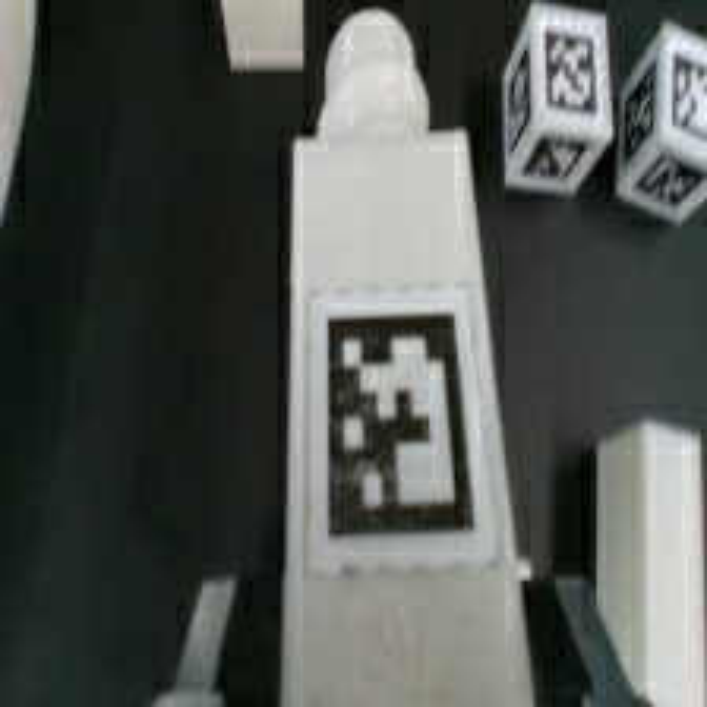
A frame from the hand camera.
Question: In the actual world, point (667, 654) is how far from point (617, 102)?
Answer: Around 130 millimetres.

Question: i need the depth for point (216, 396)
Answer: Around 184 millimetres.

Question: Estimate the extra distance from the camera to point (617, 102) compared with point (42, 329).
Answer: Around 36 millimetres.

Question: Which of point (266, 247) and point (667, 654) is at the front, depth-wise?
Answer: Point (667, 654).

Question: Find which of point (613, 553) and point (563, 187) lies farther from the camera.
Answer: Point (563, 187).

